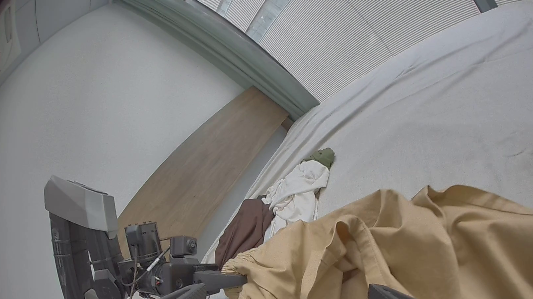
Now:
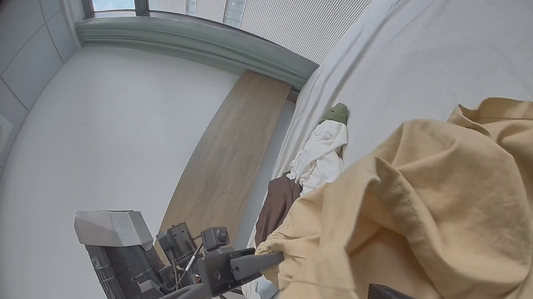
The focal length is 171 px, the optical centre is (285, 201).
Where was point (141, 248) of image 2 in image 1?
[105, 235]
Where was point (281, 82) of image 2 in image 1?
[281, 108]
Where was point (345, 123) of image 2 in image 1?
[329, 167]
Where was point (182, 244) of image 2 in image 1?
[148, 243]
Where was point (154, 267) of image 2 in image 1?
[114, 258]
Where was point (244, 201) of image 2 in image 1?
[213, 211]
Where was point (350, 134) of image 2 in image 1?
[331, 180]
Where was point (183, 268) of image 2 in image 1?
[143, 267]
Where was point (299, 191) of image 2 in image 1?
[270, 218]
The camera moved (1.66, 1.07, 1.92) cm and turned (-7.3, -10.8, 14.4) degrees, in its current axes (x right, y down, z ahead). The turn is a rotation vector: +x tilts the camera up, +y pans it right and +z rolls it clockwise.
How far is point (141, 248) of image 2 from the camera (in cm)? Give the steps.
In image 1: (105, 235)
Lens distortion: too large to triangulate
Depth by eye ~ 23.0 cm
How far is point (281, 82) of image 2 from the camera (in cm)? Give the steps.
In image 1: (281, 108)
Lens distortion: too large to triangulate
Depth by eye ~ 118.0 cm
